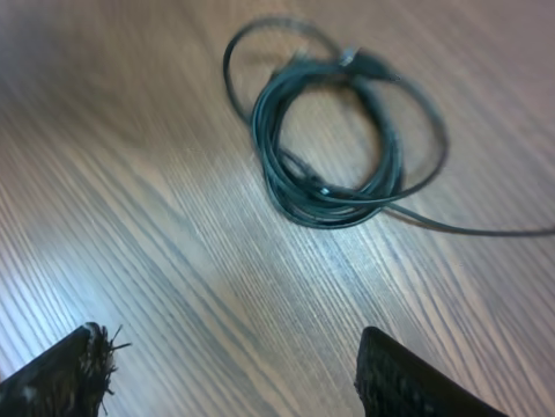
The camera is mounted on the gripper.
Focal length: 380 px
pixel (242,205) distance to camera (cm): 29.5
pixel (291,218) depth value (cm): 29.6
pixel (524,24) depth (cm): 31.6
